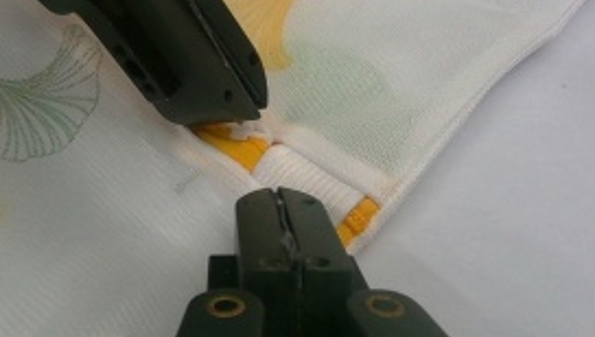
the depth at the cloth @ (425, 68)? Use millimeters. 133 mm
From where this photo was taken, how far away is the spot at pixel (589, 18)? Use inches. 5.6 in
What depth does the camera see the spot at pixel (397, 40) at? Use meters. 0.138 m
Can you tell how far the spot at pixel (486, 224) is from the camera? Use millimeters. 114 mm
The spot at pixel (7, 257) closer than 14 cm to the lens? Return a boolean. true
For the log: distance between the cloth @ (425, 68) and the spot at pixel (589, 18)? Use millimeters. 47 mm
